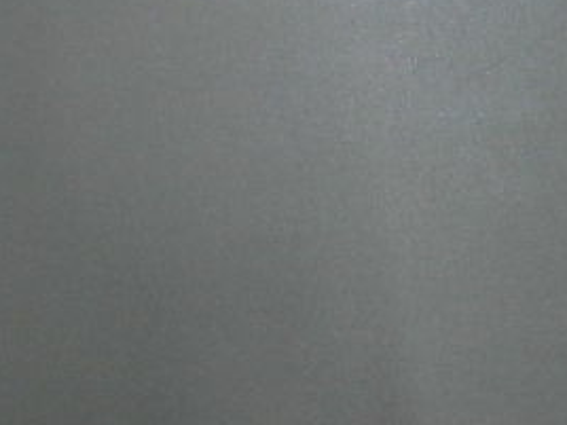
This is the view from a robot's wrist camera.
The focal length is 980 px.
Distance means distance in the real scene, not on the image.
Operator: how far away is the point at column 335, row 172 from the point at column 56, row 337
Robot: roughly 109mm
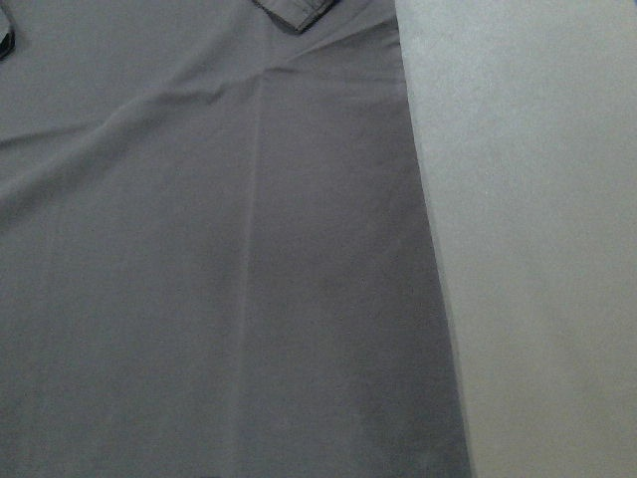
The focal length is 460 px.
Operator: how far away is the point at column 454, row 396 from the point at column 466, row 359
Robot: roughly 22mm
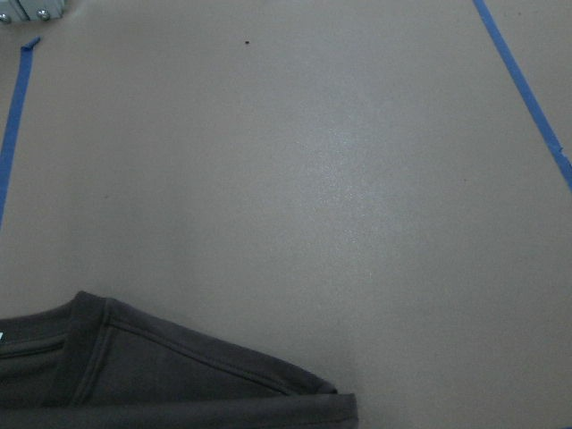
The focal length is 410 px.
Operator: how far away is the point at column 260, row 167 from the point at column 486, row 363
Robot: roughly 190mm
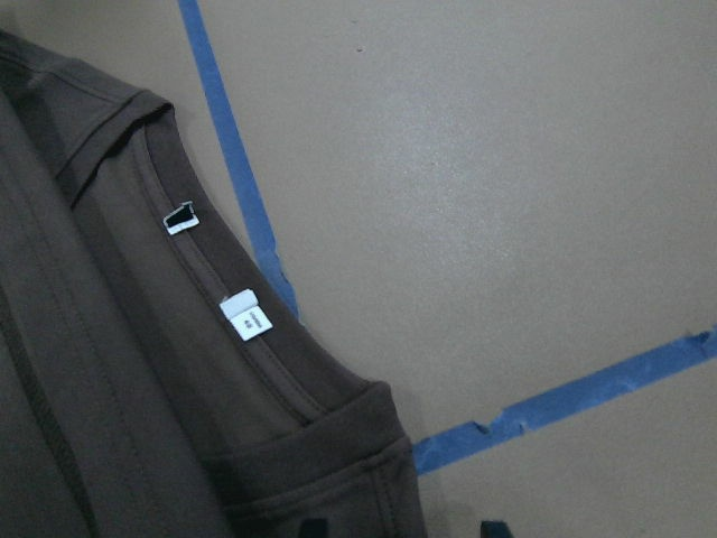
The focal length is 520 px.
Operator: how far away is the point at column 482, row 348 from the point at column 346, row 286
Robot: roughly 56mm
